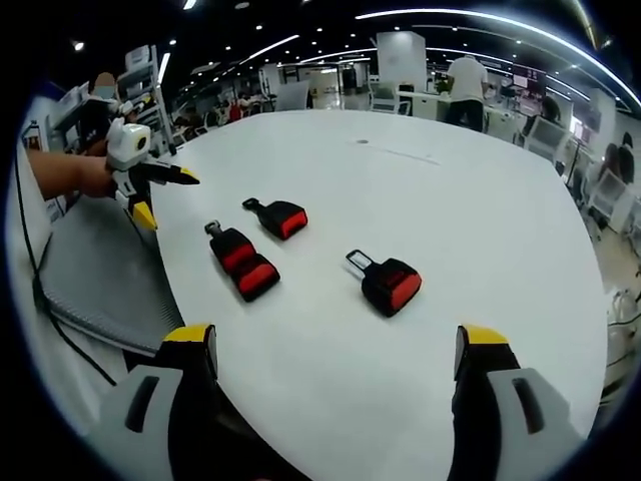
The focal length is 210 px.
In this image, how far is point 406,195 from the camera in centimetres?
39.1

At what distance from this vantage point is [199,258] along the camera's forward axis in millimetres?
309

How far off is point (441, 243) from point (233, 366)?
31.3 centimetres

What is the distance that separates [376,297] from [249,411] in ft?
0.571

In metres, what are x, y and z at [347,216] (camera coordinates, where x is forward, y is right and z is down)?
(0.353, 0.035, -0.040)

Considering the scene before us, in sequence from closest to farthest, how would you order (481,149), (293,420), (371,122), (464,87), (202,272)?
(293,420) < (202,272) < (481,149) < (371,122) < (464,87)

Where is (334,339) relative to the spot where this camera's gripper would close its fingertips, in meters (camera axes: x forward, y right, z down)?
(0.071, 0.004, 0.037)

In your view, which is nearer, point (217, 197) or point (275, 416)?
point (275, 416)

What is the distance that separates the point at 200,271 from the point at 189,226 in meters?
0.159

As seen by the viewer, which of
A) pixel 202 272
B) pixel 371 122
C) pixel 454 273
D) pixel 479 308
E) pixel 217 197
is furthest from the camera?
pixel 371 122

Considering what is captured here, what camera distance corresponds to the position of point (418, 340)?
0.599 feet

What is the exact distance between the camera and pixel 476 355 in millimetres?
67

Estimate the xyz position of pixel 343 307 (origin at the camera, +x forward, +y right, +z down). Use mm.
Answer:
(225, 18, 73)

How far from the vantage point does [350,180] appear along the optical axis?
459mm

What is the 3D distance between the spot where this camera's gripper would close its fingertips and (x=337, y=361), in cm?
7.4

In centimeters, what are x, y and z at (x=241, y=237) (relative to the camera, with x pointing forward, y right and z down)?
(28.2, -11.8, -0.4)

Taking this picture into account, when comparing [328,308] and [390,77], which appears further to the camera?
[390,77]

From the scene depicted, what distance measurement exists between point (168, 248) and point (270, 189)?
0.260m

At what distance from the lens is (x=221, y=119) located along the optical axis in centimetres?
397.4

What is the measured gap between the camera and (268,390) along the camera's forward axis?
0.157 meters

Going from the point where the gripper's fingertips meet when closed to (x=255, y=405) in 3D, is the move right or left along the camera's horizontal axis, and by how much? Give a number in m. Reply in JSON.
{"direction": "left", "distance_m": 0.069}

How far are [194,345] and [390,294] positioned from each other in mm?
178

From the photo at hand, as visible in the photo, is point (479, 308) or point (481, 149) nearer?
point (479, 308)

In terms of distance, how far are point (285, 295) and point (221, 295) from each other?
3.52 inches

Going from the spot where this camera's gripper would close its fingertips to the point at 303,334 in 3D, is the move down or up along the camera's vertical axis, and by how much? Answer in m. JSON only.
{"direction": "down", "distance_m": 0.034}

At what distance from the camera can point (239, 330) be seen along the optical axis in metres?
0.210

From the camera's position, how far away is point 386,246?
29.2cm
